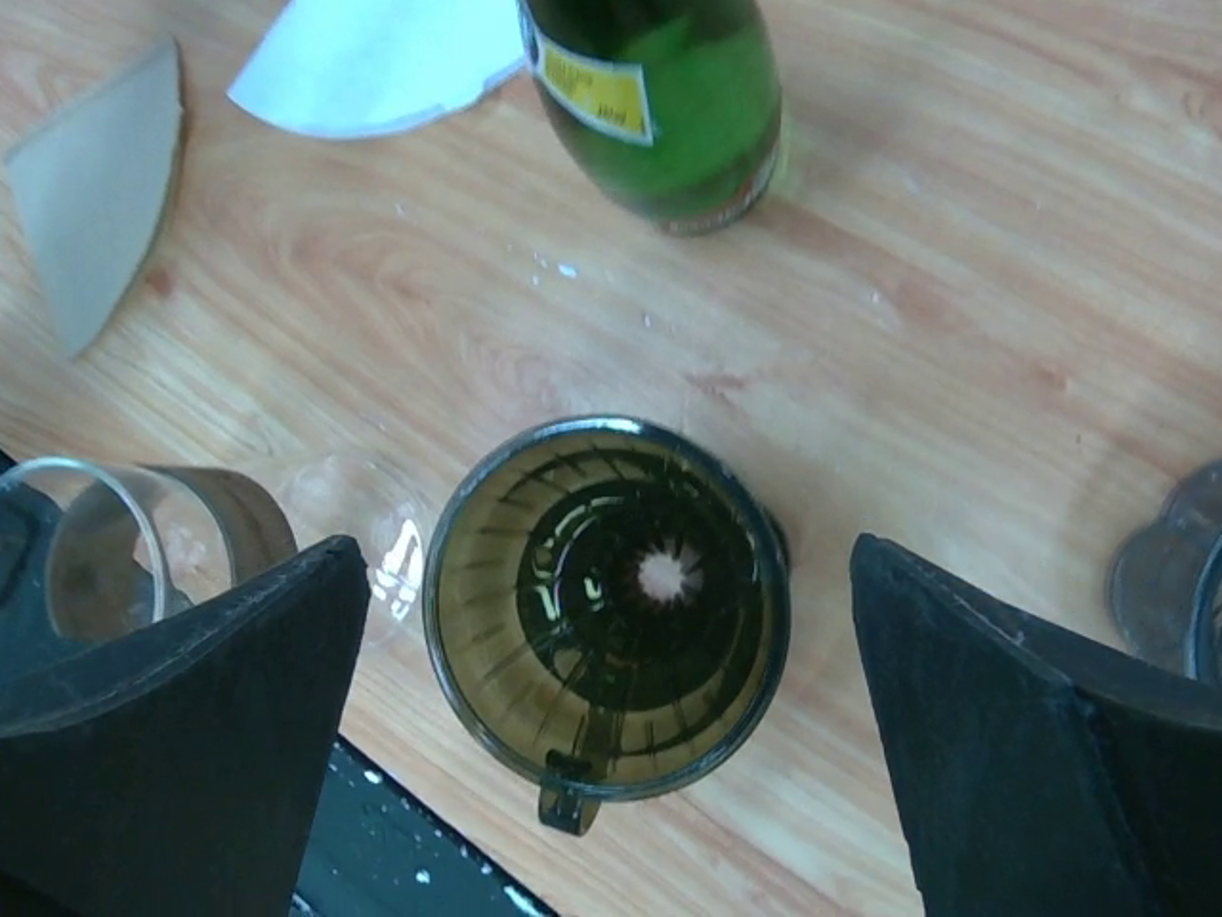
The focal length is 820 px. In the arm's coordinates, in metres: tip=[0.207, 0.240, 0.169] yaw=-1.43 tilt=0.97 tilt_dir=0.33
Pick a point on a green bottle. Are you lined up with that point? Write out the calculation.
Green bottle: pixel (653, 67)
Spot straight below the gripper: (703, 531)
Offset right in the picture: about 0.006 m (as if seen from straight overhead; perspective puts the point's pixel left of the landing spot)
Offset up in the picture: about 0.113 m
Picture right, in the arm's axes = (cos(yaw), sin(yaw)) = (cos(-1.43), sin(-1.43)) = (0.140, -0.990)
Picture up, in the arm's axes = (-sin(yaw), cos(yaw)) = (0.990, 0.140)
Move = offset right * picture right + offset up * picture up = 0.006 * (0.140, -0.990) + 0.113 * (0.990, 0.140) = (0.113, 0.010) m
Goal = tip + move = (0.207, 0.240) + (0.113, 0.010) = (0.320, 0.250) m
Length of the move = sqrt(0.113^2 + 0.010^2) = 0.113 m
Lined up (within 0.02 m)? 0.113 >= 0.02, so no
